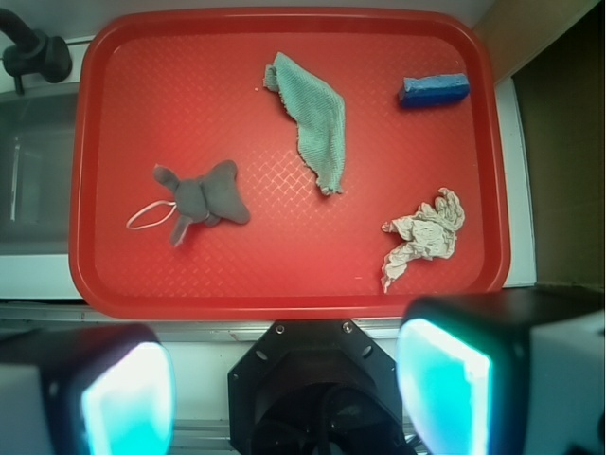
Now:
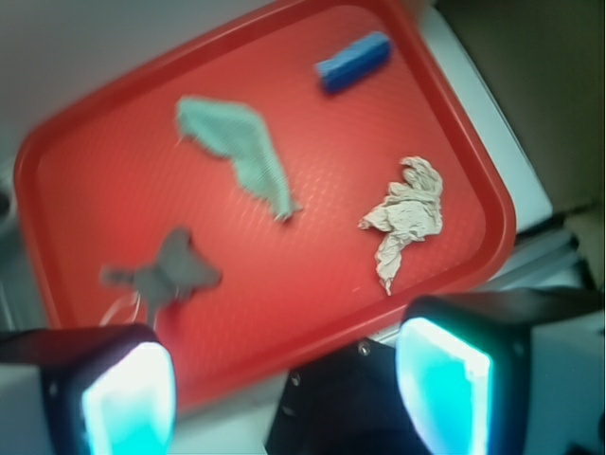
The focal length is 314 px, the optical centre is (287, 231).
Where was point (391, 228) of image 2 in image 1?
[411, 239]
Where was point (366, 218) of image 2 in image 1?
[394, 222]
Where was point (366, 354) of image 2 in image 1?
[348, 331]
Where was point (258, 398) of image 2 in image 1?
[237, 336]
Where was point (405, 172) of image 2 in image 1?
[438, 199]
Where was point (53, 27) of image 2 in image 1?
out of view
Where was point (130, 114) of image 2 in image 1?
[223, 44]
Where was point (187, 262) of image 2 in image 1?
[228, 193]
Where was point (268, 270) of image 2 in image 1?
[291, 231]
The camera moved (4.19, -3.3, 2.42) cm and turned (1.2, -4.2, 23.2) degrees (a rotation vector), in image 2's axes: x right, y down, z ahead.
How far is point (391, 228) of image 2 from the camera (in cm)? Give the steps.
In image 1: (411, 239)
Lens distortion: small
Corrected for the turn = (411, 239) rotated by (-1.2, 4.2, -23.2) degrees = (432, 190)
Parallax in x = 432 - 391 = 41 px
Pixels from centre = 432 - 287 = 145 px
Depth = (focal length · move right - pixels from centre · move ahead) / parallax = (314 · 4.19 - 145 · 2.42) / 41 = (1315.66 - 350.9) / 41 = 964.76 / 41 = 23.5 cm
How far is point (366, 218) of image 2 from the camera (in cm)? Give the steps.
In image 1: (394, 222)
Lens distortion: small
Corrected for the turn = (394, 222) rotated by (-1.2, 4.2, -23.2) degrees = (408, 181)
Parallax in x = 408 - 366 = 42 px
Pixels from centre = 408 - 287 = 121 px
Depth = (focal length · move right - pixels from centre · move ahead) / parallax = (314 · 4.19 - 121 · 2.42) / 42 = (1315.66 - 292.82) / 42 = 1022.84 / 42 = 24.4 cm
